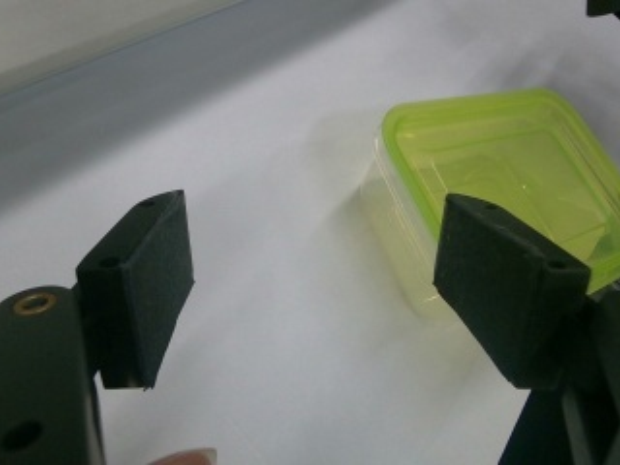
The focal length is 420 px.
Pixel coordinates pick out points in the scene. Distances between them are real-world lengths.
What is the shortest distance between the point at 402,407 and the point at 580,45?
1.332 ft

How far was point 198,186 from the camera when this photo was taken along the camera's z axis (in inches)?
7.63

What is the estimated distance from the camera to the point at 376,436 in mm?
178

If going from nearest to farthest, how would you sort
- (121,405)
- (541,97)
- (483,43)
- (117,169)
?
(121,405) < (117,169) < (541,97) < (483,43)

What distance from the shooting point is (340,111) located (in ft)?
0.82

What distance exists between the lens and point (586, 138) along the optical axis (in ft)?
0.81

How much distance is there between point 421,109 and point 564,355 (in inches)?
5.77

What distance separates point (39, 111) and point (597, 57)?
0.48 metres

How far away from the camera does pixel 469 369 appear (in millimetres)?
212

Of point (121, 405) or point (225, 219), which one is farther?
point (225, 219)

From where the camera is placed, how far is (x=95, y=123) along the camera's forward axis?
0.610ft

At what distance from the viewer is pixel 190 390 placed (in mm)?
156

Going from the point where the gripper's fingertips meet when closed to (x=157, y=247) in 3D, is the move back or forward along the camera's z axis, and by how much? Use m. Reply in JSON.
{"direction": "back", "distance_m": 0.026}

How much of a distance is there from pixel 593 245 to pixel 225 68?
0.748 feet

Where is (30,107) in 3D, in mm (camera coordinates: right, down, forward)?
(-123, -55, 177)

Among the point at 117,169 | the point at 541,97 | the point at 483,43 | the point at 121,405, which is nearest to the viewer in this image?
the point at 121,405

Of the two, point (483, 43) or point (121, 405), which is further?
point (483, 43)

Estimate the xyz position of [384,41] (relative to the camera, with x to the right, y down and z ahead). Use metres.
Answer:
(0.052, -0.134, 0.298)

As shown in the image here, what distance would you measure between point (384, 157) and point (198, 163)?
0.09 meters

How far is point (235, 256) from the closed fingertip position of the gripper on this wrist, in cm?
8.4

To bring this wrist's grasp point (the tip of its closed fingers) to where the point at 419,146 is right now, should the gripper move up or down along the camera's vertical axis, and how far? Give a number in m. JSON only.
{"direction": "up", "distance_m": 0.044}

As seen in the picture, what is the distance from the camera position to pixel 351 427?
17.5 cm

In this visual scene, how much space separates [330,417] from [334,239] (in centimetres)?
8.2

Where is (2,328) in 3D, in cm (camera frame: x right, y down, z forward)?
(-4.8, 1.5, 6.2)

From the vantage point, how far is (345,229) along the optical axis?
217 mm

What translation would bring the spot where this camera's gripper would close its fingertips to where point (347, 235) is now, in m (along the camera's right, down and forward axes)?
(0.015, -0.001, 0.105)

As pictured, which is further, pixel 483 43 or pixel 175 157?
pixel 483 43
